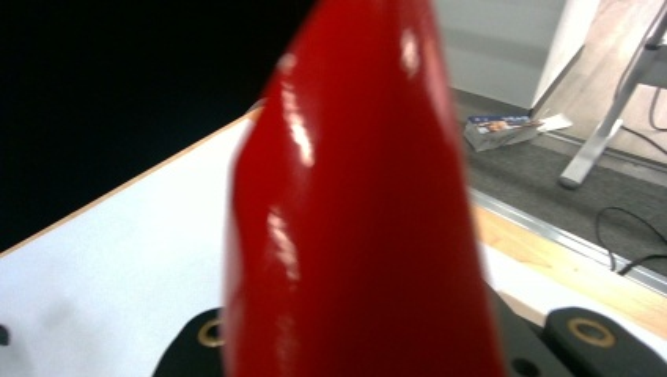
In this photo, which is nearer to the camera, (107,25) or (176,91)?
(107,25)

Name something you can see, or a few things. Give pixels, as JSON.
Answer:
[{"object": "glossy red bag", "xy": [354, 212]}]

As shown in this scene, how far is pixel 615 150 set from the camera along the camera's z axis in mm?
1260

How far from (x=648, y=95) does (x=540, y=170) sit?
0.69 m

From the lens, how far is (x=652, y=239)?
3.247ft

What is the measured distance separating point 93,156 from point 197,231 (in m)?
0.39

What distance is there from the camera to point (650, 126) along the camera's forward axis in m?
1.30

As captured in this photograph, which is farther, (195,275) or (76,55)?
(76,55)

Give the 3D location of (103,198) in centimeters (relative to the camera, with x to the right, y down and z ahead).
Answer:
(-32.5, 1.5, 48.0)

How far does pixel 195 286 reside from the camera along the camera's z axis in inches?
14.30

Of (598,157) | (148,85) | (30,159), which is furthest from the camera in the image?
(598,157)

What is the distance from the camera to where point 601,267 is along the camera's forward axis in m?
0.35

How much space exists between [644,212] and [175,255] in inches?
52.29

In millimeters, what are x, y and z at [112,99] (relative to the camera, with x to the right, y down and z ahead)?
(-421, -169, 649)

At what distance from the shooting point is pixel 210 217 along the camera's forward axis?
16.98 inches

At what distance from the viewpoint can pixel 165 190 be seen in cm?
47.4

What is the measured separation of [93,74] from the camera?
0.61 meters

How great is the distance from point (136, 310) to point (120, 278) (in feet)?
0.17
